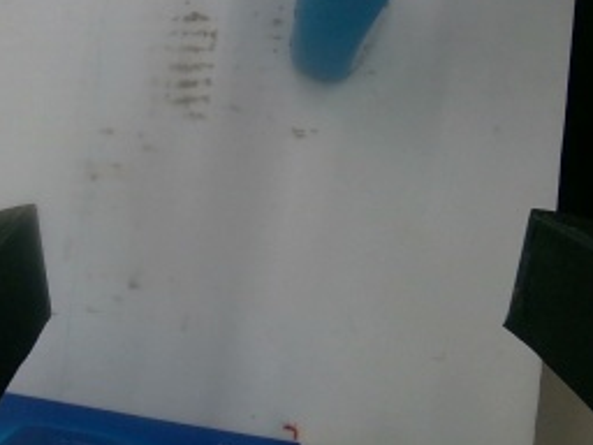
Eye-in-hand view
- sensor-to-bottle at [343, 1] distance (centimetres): 22.7
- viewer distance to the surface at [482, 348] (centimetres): 32.8
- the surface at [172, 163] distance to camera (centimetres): 32.0
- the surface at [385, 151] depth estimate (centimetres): 32.8
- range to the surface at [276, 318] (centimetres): 32.1
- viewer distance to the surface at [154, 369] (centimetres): 31.5
